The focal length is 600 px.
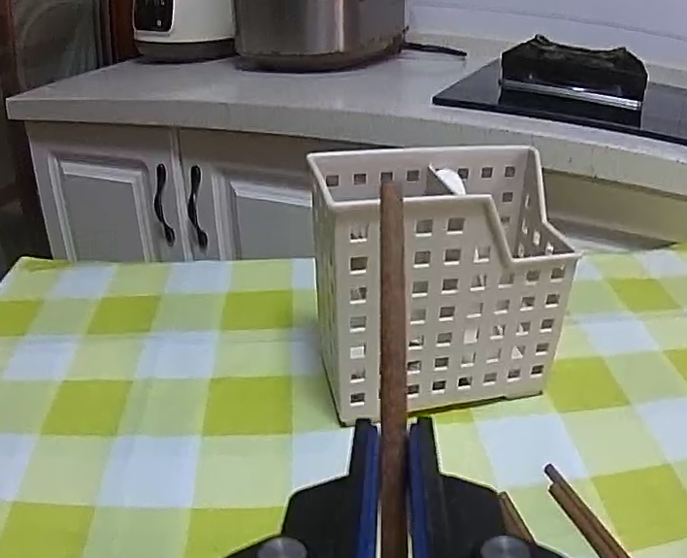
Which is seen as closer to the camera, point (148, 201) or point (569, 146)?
point (569, 146)

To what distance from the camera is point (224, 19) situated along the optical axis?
104.8cm

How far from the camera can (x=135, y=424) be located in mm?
361

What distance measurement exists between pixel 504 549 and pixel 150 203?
0.927 m

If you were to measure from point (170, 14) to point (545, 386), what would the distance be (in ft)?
3.211

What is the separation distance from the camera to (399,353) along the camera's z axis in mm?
143

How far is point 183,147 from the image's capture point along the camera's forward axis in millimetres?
846

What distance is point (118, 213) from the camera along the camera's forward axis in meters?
0.969

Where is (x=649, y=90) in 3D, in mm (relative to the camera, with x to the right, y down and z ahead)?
(509, -322, 880)

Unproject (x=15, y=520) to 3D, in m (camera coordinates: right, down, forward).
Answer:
(-0.191, 0.135, 0.285)

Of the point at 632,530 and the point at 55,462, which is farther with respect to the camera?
the point at 55,462

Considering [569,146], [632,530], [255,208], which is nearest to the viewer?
[632,530]

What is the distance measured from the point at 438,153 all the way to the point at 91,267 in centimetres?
35.8

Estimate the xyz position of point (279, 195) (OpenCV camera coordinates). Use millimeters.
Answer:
(-88, -115, 818)

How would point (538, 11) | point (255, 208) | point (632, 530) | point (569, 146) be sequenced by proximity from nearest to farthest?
1. point (632, 530)
2. point (569, 146)
3. point (255, 208)
4. point (538, 11)

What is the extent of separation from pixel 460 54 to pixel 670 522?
1.003 m

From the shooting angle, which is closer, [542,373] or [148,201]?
[542,373]

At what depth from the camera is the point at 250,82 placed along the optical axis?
879 millimetres

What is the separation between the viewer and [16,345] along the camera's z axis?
0.434 meters

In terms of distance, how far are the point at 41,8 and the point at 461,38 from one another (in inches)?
36.58

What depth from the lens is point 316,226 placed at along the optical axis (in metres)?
0.341

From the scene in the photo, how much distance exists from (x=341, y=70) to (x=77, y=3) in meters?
0.767

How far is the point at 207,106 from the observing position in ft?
2.536
